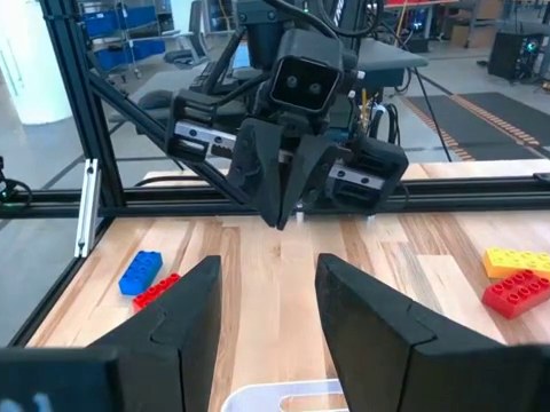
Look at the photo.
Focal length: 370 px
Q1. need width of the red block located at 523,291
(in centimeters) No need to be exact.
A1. I'd say 3 centimeters.

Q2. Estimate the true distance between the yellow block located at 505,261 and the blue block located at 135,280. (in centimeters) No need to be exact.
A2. Approximately 43 centimeters.

